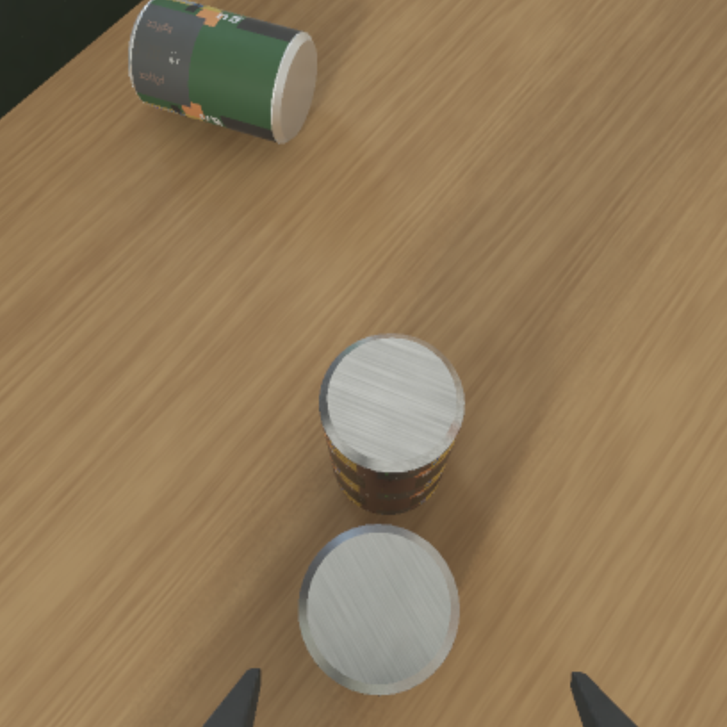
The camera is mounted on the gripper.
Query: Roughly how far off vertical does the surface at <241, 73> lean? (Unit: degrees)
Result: 53°
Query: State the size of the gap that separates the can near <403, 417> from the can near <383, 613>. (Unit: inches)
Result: 0.9 inches
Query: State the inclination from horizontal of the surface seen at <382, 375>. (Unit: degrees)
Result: 0°
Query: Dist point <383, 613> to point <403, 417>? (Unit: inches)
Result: 3.2 inches
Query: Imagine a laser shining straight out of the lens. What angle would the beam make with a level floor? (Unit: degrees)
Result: 69°
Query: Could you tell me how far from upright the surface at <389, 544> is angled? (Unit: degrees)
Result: 89°
